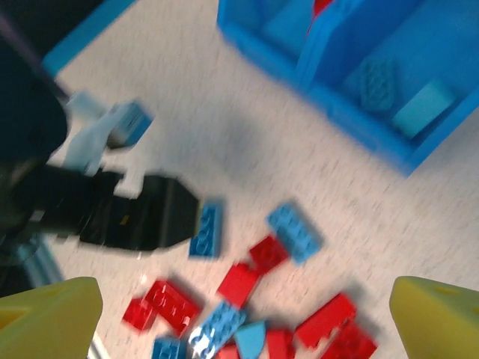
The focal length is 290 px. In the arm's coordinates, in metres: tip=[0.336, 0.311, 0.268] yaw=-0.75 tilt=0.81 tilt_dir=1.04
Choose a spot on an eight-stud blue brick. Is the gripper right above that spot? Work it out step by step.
Eight-stud blue brick: at (296, 235)
Where the gripper would land: (294, 284)
Gap right in the picture ≈ 0.008 m
Gap up in the picture ≈ 0.052 m
Picture right, in the arm's axes = (cos(yaw), sin(yaw)) = (cos(-0.75), sin(-0.75)) = (0.732, -0.682)
Picture up, in the arm's axes = (-sin(yaw), cos(yaw)) = (0.682, 0.732)
Move = gap right × picture right + gap up × picture up = 0.008 × (0.732, -0.682) + 0.052 × (0.682, 0.732) = (0.041, 0.033) m
Goal = tip + move = (0.336, 0.311) + (0.041, 0.033) = (0.377, 0.344) m
Distance to move = √(0.041² + 0.033²) = 0.053 m
Lined up (within 0.02 m)? 0.053 ≥ 0.02, so no
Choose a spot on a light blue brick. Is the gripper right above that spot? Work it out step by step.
Light blue brick: at (223, 321)
Where the gripper would land: (294, 284)
Gap right in the picture ≈ -0.076 m
Gap up in the picture ≈ -0.038 m
Picture right, in the arm's axes = (cos(yaw), sin(yaw)) = (cos(-0.75), sin(-0.75)) = (0.732, -0.682)
Picture up, in the arm's axes = (-sin(yaw), cos(yaw)) = (0.682, 0.732)
Move = gap right × picture right + gap up × picture up = -0.076 × (0.732, -0.682) + (-0.038) × (0.682, 0.732) = (-0.082, 0.024) m
Goal = tip + move = (0.336, 0.311) + (-0.082, 0.024) = (0.254, 0.335) m
Distance to move = √((-0.082)² + 0.024²) = 0.085 m
Lined up (within 0.02 m)? 0.085 ≥ 0.02, so no
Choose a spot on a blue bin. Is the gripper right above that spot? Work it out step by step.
Blue bin: at (428, 37)
Where the gripper would land: (294, 284)
Gap right in the picture ≈ 0.188 m
Gap up in the picture ≈ 0.294 m
Picture right, in the arm's axes = (cos(yaw), sin(yaw)) = (cos(-0.75), sin(-0.75)) = (0.732, -0.682)
Picture up, in the arm's axes = (-sin(yaw), cos(yaw)) = (0.682, 0.732)
Move = gap right × picture right + gap up × picture up = 0.188 × (0.732, -0.682) + 0.294 × (0.682, 0.732) = (0.338, 0.087) m
Goal = tip + move = (0.336, 0.311) + (0.338, 0.087) = (0.674, 0.398) m
Distance to move = √(0.338² + 0.087²) = 0.349 m
Lined up (within 0.02 m)? 0.349 ≥ 0.02, so no
